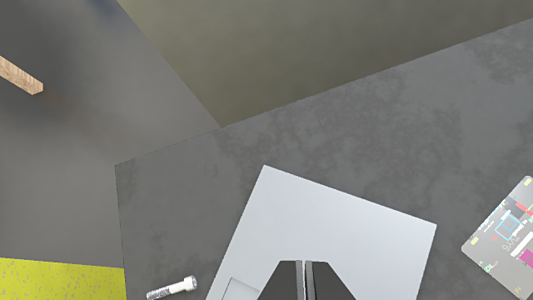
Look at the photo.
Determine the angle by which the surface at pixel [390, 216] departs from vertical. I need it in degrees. 90
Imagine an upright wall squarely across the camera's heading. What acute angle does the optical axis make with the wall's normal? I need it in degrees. 65
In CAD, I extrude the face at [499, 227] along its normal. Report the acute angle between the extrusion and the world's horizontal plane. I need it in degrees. 90
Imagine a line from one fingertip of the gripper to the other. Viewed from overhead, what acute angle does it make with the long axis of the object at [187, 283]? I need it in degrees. 18
